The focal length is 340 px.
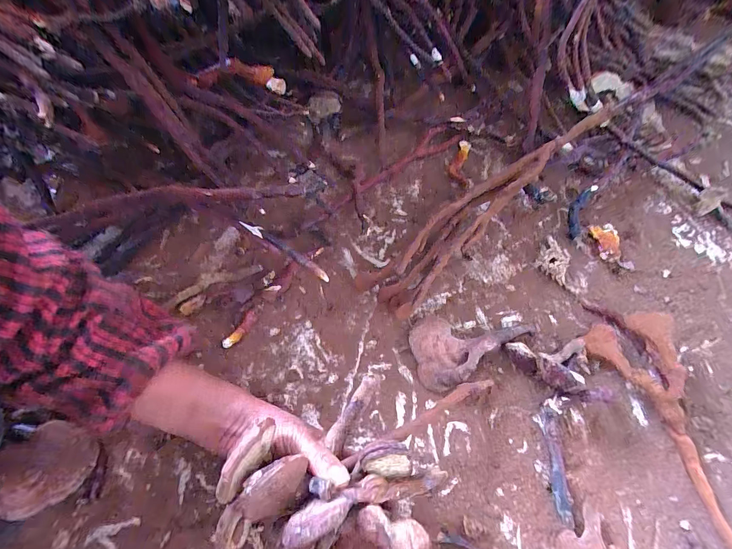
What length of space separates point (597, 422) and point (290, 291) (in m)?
0.378

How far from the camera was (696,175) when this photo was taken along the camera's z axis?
0.532 metres

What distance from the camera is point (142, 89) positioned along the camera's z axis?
15.13 inches

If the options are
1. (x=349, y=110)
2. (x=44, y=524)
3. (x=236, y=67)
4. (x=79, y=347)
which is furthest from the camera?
(x=349, y=110)

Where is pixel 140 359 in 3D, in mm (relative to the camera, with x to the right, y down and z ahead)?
(-177, 67, 268)

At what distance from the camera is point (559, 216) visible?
49.6 centimetres

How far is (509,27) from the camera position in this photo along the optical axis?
1.822 ft

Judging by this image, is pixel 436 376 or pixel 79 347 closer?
pixel 79 347

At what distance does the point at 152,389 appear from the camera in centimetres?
28.5

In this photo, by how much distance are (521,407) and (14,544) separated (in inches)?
19.56

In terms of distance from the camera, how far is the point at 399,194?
50.2 centimetres

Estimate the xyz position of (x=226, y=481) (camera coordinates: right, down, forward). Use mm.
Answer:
(-95, 142, 233)

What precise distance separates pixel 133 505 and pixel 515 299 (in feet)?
1.551

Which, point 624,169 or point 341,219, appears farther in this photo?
point 624,169

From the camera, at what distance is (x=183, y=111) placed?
1.378ft

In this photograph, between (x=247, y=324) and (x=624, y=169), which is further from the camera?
(x=624, y=169)

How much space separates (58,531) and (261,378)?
22.0 cm

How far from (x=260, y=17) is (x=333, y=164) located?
7.84 inches

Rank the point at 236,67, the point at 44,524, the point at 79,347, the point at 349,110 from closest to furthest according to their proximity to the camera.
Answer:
the point at 79,347 → the point at 44,524 → the point at 236,67 → the point at 349,110

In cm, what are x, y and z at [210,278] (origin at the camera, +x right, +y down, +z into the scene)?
(-19.4, 0.6, 42.8)

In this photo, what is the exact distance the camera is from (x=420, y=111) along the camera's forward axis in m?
0.573

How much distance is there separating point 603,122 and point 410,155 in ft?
0.889

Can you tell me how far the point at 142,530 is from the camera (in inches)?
12.75
